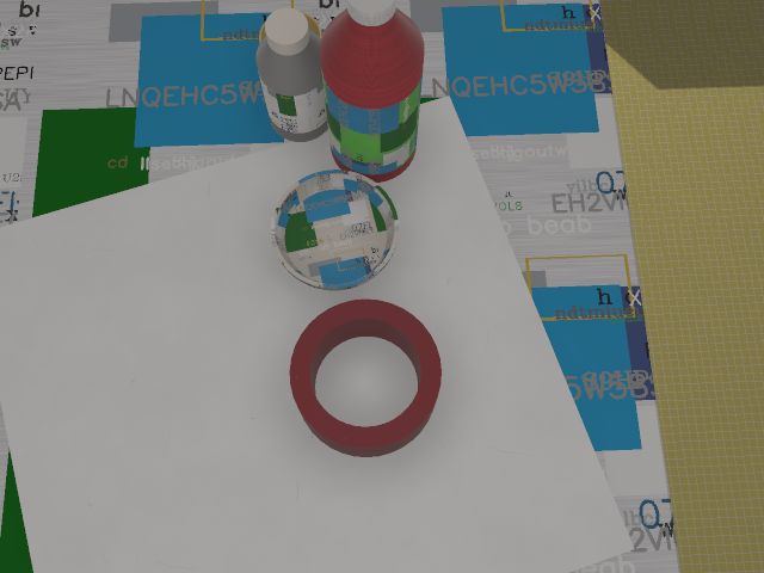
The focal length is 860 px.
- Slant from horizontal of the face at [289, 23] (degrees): 0
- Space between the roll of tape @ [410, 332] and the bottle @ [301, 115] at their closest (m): 0.16
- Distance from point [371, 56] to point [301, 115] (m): 0.13
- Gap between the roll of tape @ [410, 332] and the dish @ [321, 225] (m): 0.02
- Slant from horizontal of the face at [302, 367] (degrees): 0
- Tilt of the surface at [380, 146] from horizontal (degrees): 90
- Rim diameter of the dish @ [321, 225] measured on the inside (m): 0.09
